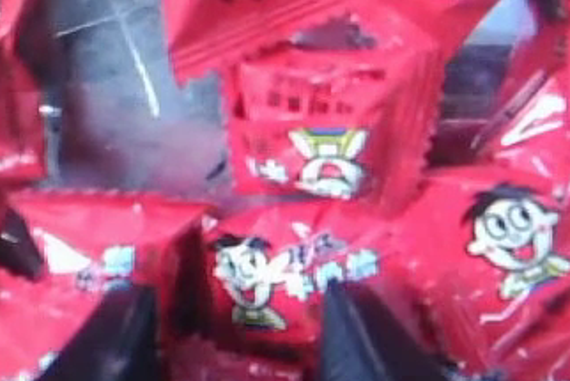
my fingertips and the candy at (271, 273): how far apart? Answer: about 14 millimeters
